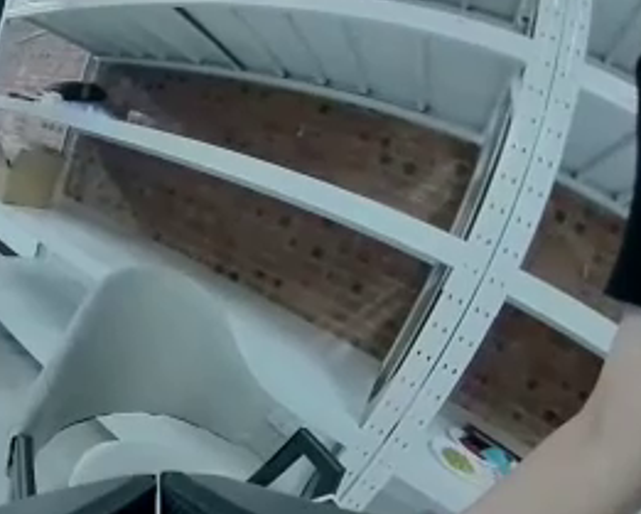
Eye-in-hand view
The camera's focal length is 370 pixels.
Depth to point [131, 82], please.
A) 1.68 metres
B) 3.64 metres
-> A) 1.68 metres
Which is further off, point [13, 25] or point [404, 468]?
A) point [13, 25]
B) point [404, 468]
-> A) point [13, 25]
Estimate depth: point [404, 170].
A) 2.84 metres
B) 1.42 metres
-> B) 1.42 metres
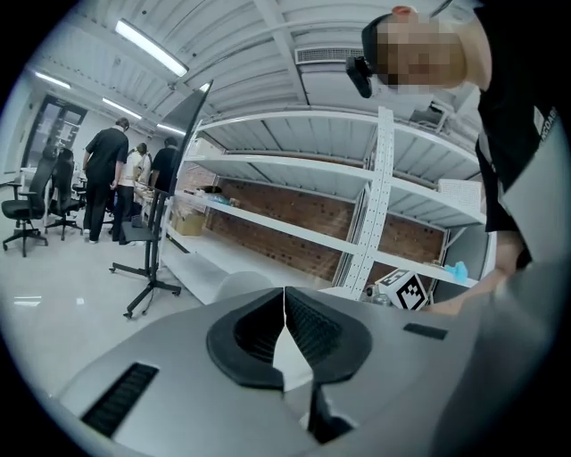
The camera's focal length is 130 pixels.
Depth to point [245, 209], please.
A) 3.29 metres
B) 1.70 metres
-> B) 1.70 metres
Which is further off, point [298, 180] or point [267, 195]?
A) point [298, 180]
B) point [267, 195]
-> B) point [267, 195]
Estimate depth: point [187, 289].
A) 1.95 metres
B) 1.22 metres
-> B) 1.22 metres
